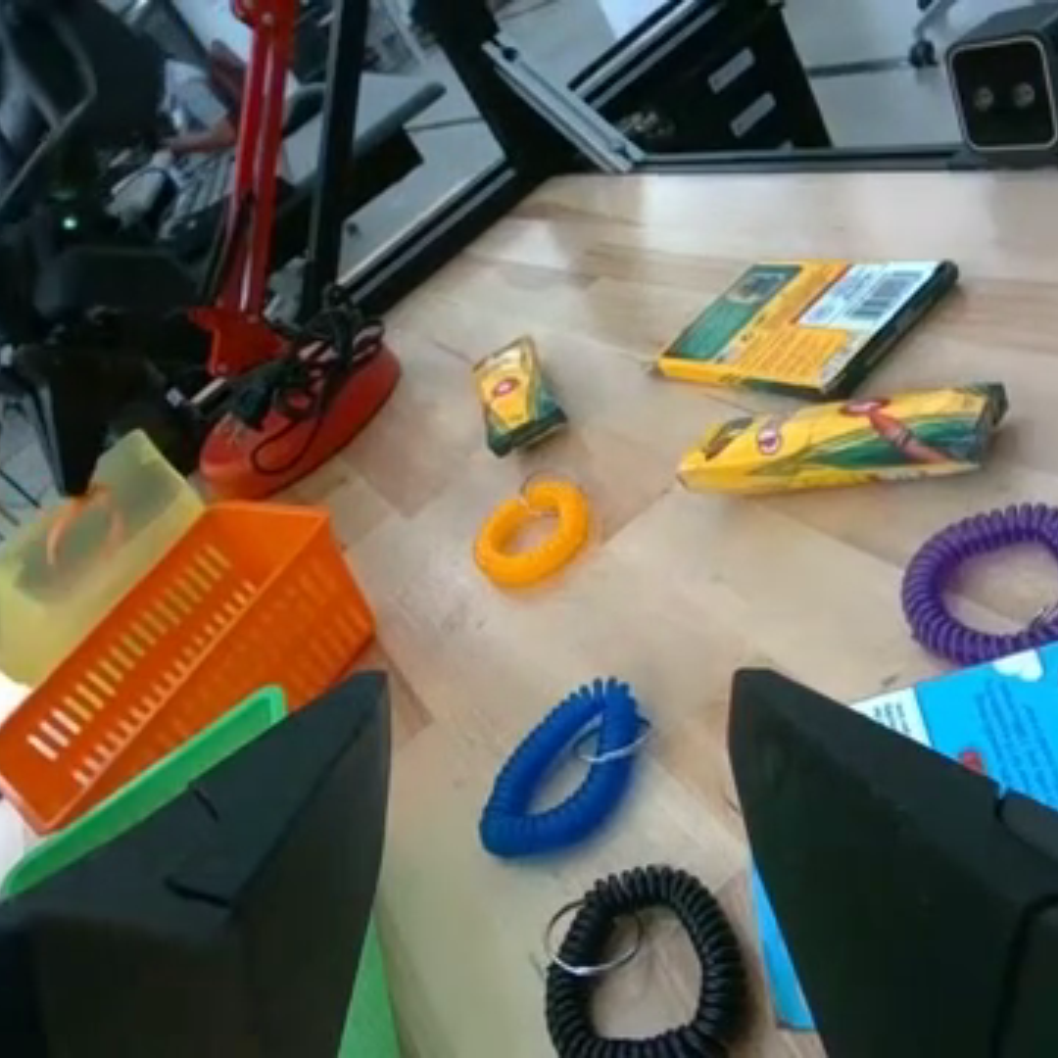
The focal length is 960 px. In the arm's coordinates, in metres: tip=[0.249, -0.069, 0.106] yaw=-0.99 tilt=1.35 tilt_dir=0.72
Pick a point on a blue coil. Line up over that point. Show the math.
Blue coil: pixel (571, 762)
Spot straight below the gripper: below the picture
Error right in the picture: about -0.059 m
Error up in the picture: about 0.114 m
Picture right, in the arm's axes = (cos(yaw), sin(yaw)) = (cos(-0.99), sin(-0.99)) = (0.549, -0.836)
Picture up, in the arm's axes = (-sin(yaw), cos(yaw)) = (0.836, 0.549)
Move = error right * picture right + error up * picture up = -0.059 * (0.549, -0.836) + 0.114 * (0.836, 0.549) = (0.063, 0.112) m
Target = tip + move = (0.249, -0.069) + (0.063, 0.112) = (0.312, 0.043) m
Distance to move = sqrt(0.063^2 + 0.112^2) = 0.129 m
Lined up before moving (within 0.02 m)? 0.129 >= 0.02, so no
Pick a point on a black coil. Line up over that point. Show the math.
Black coil: pixel (639, 947)
Spot straight below the gripper: below the picture
Error right in the picture: about -0.046 m
Error up in the picture: about 0.050 m
Picture right, in the arm's axes = (cos(yaw), sin(yaw)) = (cos(-0.99), sin(-0.99)) = (0.549, -0.836)
Picture up, in the arm's axes = (-sin(yaw), cos(yaw)) = (0.836, 0.549)
Move = error right * picture right + error up * picture up = -0.046 * (0.549, -0.836) + 0.050 * (0.836, 0.549) = (0.017, 0.066) m
Target = tip + move = (0.249, -0.069) + (0.017, 0.066) = (0.266, -0.003) m
Distance to move = sqrt(0.017^2 + 0.066^2) = 0.068 m
Lined up before moving (within 0.02 m)? 0.068 >= 0.02, so no
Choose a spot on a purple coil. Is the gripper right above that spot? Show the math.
Purple coil: pixel (1012, 577)
Spot straight below the gripper: below the picture
Error right in the picture: about 0.070 m
Error up in the picture: about 0.114 m
Picture right, in the arm's axes = (cos(yaw), sin(yaw)) = (cos(-0.99), sin(-0.99)) = (0.549, -0.836)
Picture up, in the arm's axes = (-sin(yaw), cos(yaw)) = (0.836, 0.549)
Move = error right * picture right + error up * picture up = 0.070 * (0.549, -0.836) + 0.114 * (0.836, 0.549) = (0.134, 0.004) m
Target = tip + move = (0.249, -0.069) + (0.134, 0.004) = (0.383, -0.065) m
Distance to move = sqrt(0.134^2 + 0.004^2) = 0.134 m
Lined up (within 0.02 m)? 0.134 >= 0.02, so no
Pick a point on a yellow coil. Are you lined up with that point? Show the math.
Yellow coil: pixel (533, 530)
Spot straight below the gripper: below the picture
Error right in the picture: about -0.065 m
Error up in the picture: about 0.240 m
Picture right, in the arm's axes = (cos(yaw), sin(yaw)) = (cos(-0.99), sin(-0.99)) = (0.549, -0.836)
Picture up, in the arm's axes = (-sin(yaw), cos(yaw)) = (0.836, 0.549)
Move = error right * picture right + error up * picture up = -0.065 * (0.549, -0.836) + 0.240 * (0.836, 0.549) = (0.165, 0.186) m
Target = tip + move = (0.249, -0.069) + (0.165, 0.186) = (0.414, 0.117) m
Distance to move = sqrt(0.165^2 + 0.186^2) = 0.249 m
Lined up (within 0.02 m)? 0.249 >= 0.02, so no
